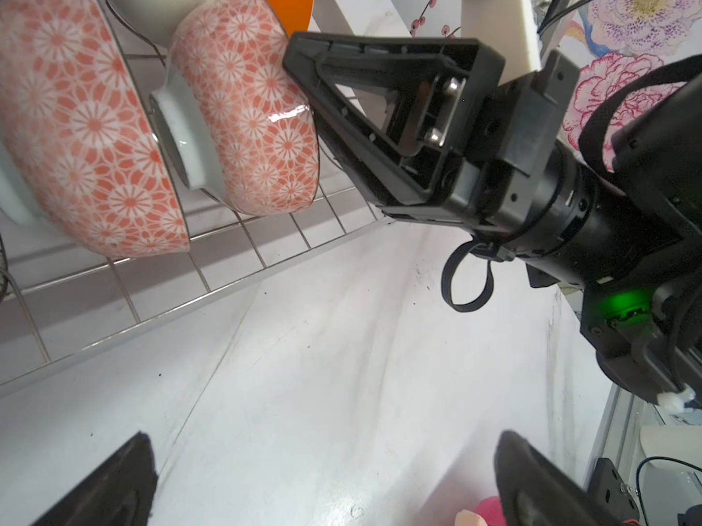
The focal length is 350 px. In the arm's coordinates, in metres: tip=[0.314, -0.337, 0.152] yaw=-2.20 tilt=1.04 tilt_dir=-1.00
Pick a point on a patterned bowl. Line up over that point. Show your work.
Patterned bowl: pixel (54, 77)
Going straight down, the gripper lands at: (194, 451)
Gap right in the image ~ -0.089 m
Gap up in the image ~ 0.101 m
Image right, in the arm's axes = (cos(yaw), sin(yaw)) = (cos(-2.20), sin(-2.20)) = (-0.589, -0.808)
Image up, in the arm's axes = (-sin(yaw), cos(yaw)) = (0.808, -0.589)
Move = gap right * image right + gap up * image up = -0.089 * (-0.589, -0.808) + 0.101 * (0.808, -0.589) = (0.134, 0.012) m
Goal = tip + move = (0.314, -0.337) + (0.134, 0.012) = (0.448, -0.325) m
Distance to move = sqrt(0.134**2 + 0.012**2) = 0.135 m
Lined up before the move (within 0.02 m)? 0.135 >= 0.02, so no
